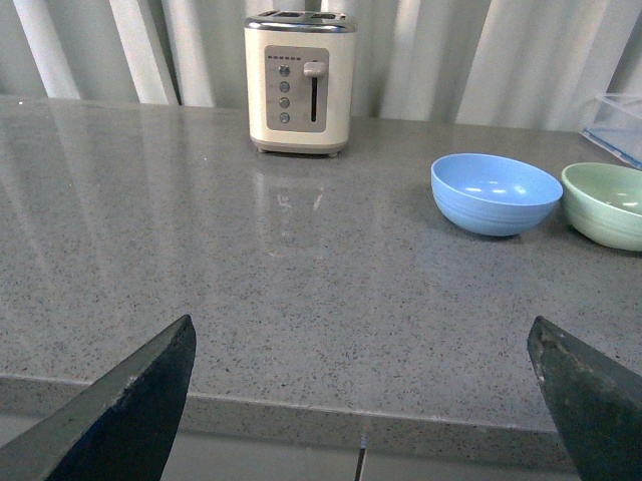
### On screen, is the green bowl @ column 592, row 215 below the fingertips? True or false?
False.

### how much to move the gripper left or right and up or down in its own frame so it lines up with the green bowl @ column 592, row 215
0.263 metres right; 0.102 metres down.

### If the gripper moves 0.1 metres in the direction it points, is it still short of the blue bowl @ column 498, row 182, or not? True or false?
True.

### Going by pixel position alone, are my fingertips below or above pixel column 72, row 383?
Above.

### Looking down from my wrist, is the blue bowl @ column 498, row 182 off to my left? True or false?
False.

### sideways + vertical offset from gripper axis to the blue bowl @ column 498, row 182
0.204 metres right; 0.103 metres down.

